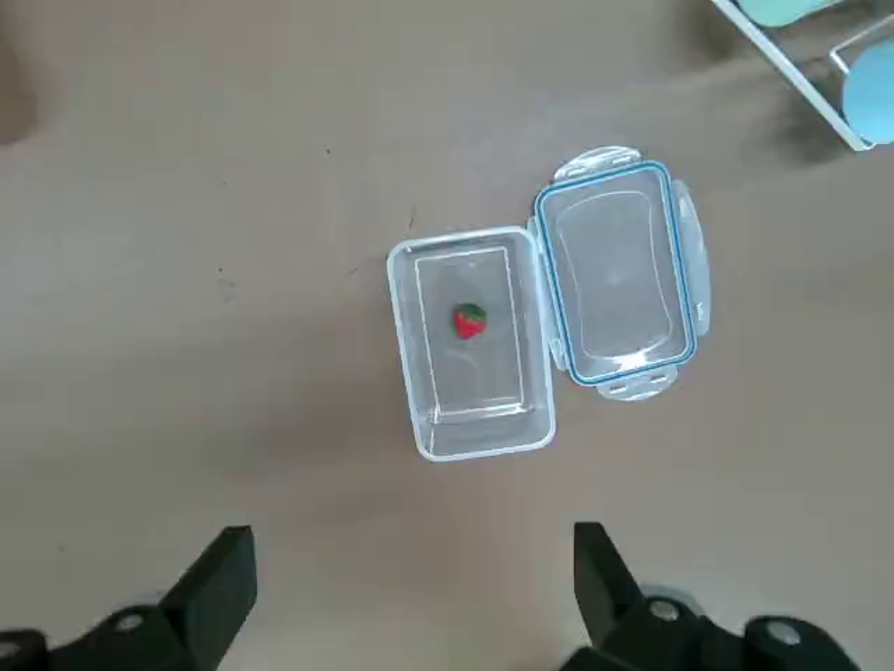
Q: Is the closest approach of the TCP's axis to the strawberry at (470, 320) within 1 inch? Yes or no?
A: no
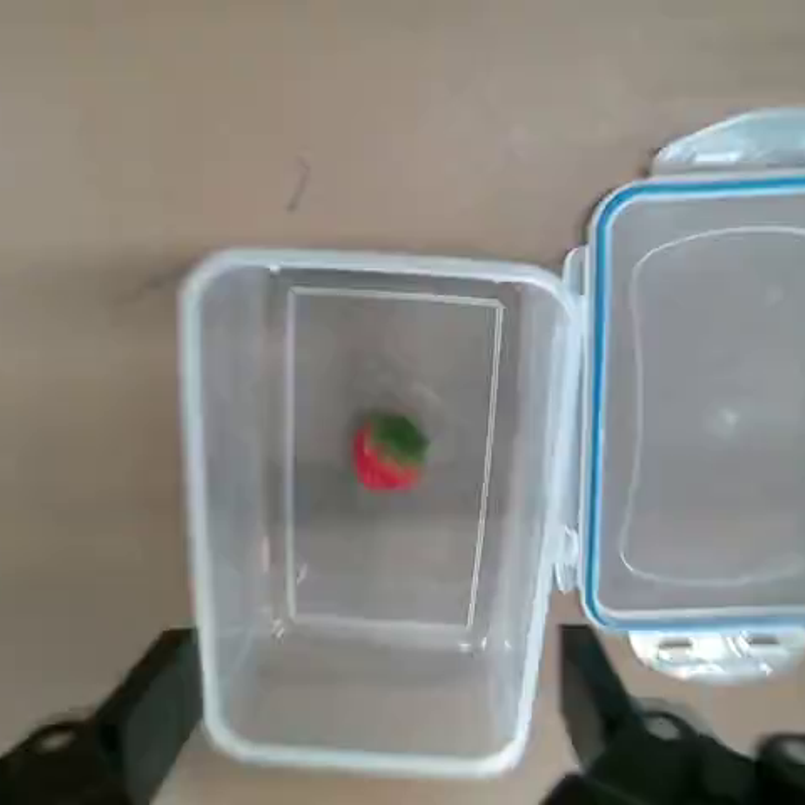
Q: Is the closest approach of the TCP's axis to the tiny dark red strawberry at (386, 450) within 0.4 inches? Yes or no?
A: no
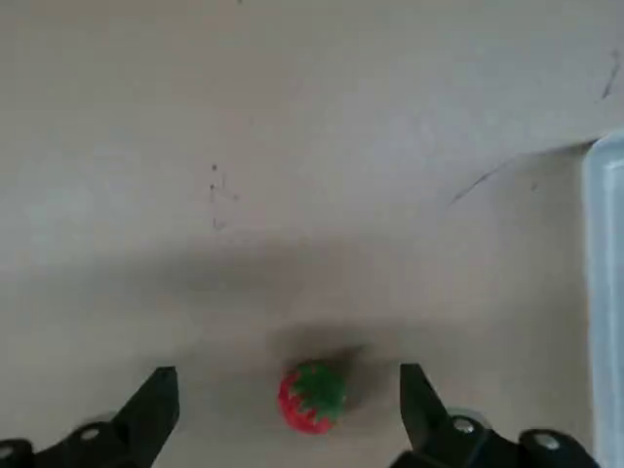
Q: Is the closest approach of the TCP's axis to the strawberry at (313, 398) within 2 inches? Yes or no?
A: yes
